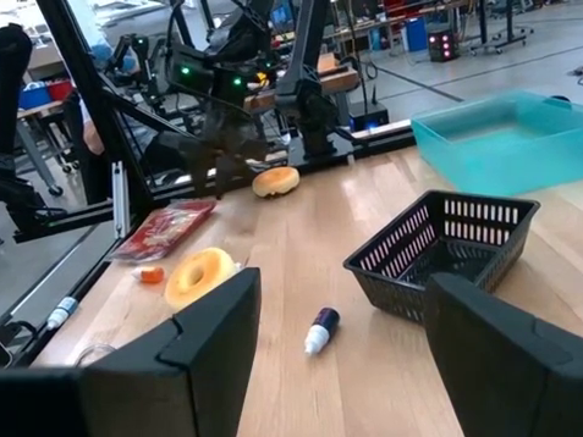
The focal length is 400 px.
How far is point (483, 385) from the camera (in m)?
0.076
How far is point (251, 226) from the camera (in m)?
0.591
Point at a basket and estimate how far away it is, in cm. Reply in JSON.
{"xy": [450, 245], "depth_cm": 41.5}
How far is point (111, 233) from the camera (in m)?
0.706
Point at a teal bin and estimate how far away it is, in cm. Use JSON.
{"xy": [523, 127], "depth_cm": 64.7}
